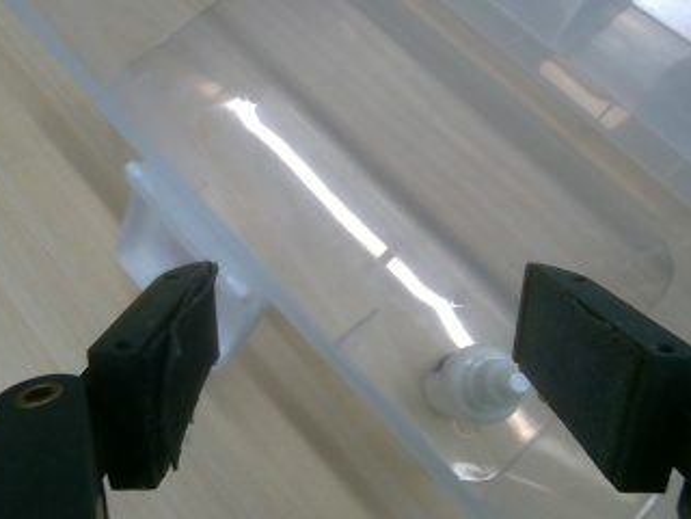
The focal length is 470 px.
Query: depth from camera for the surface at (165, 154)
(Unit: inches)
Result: 10.3
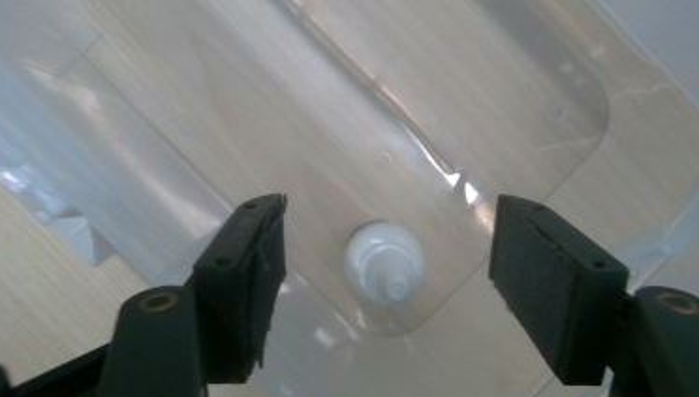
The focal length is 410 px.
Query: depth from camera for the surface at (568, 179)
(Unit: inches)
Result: 8.3
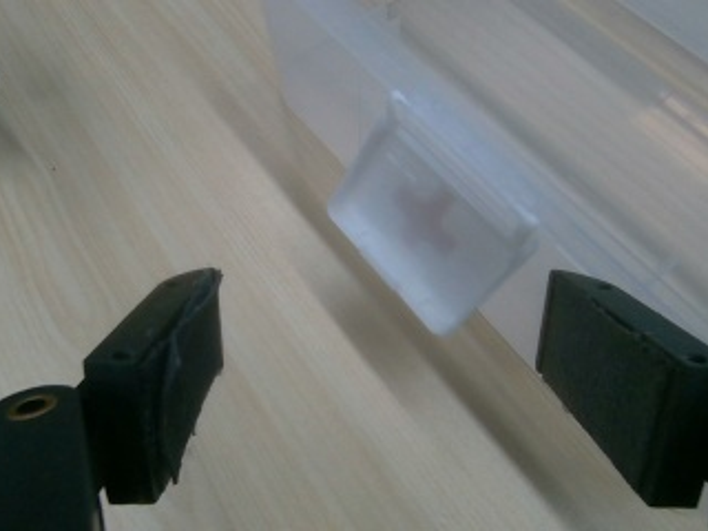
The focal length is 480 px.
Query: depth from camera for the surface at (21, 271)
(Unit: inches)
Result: 9.3
